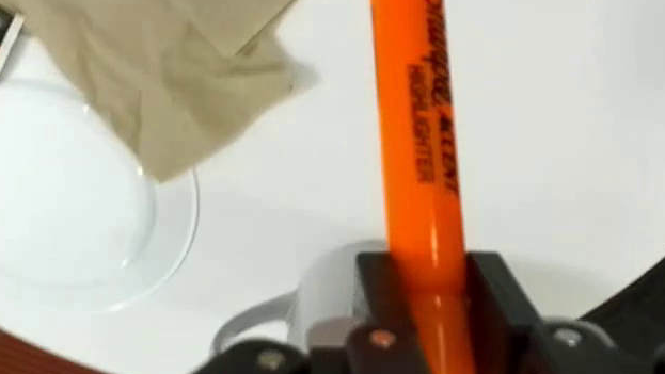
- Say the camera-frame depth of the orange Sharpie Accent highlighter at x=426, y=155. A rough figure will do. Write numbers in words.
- one hundred sixty-three millimetres
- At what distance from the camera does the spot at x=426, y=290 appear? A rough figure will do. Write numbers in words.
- one hundred fifty-eight millimetres
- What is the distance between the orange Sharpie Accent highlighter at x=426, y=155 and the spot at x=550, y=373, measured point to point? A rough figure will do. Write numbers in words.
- fifty-eight millimetres
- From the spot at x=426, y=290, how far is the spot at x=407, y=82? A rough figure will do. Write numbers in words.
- forty-four millimetres
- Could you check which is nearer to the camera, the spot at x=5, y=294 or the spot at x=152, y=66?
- the spot at x=152, y=66
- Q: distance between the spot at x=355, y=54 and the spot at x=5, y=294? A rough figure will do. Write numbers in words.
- two hundred seventy-six millimetres
